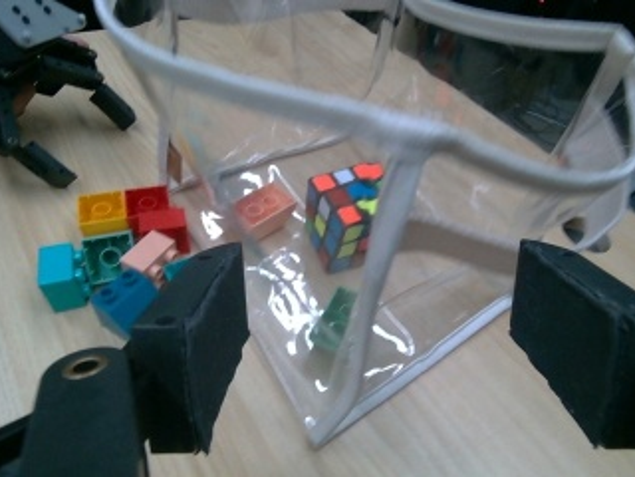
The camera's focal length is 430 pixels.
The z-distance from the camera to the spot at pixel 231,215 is 14 inches.
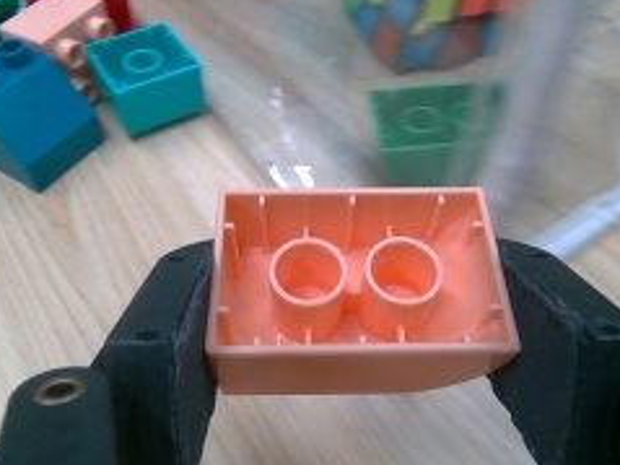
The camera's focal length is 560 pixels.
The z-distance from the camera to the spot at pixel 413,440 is 6 inches.
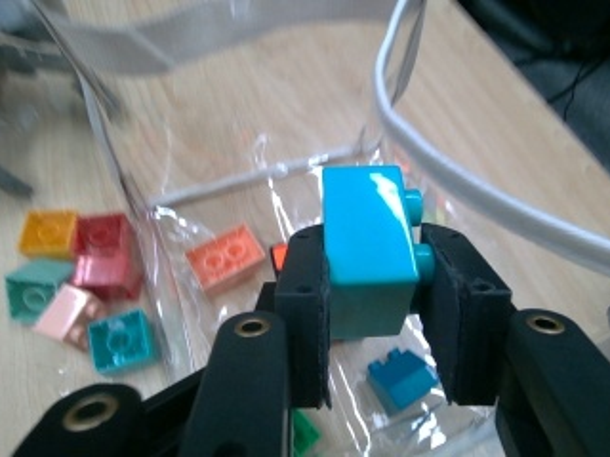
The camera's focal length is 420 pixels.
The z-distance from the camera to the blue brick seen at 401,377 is 10 inches.
